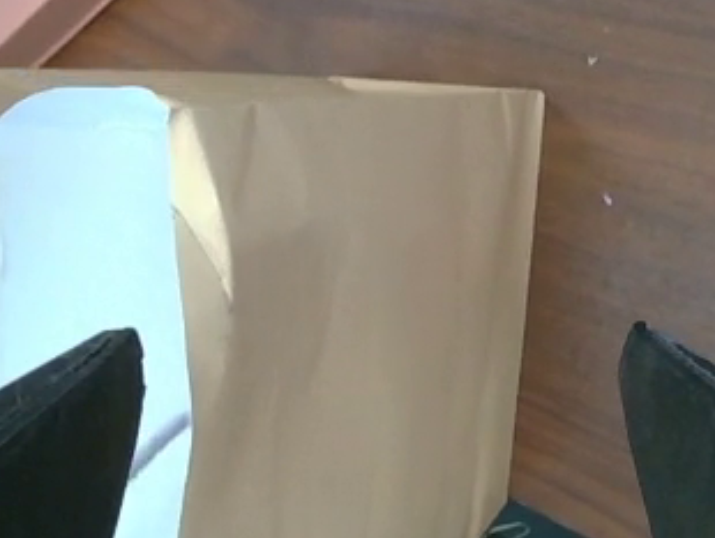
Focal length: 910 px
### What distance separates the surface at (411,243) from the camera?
~298 mm.

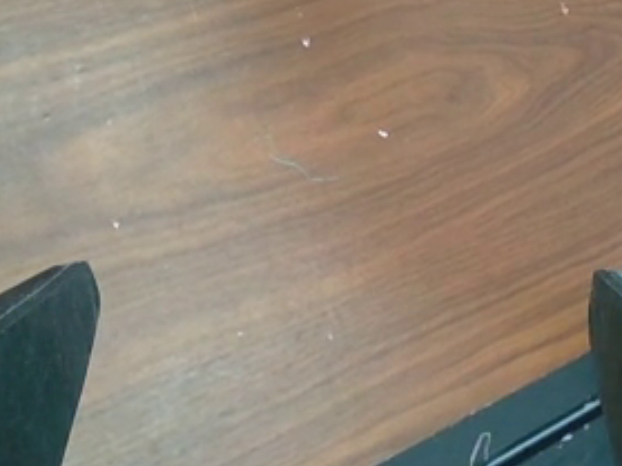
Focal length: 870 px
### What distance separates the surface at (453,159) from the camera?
~491 mm.

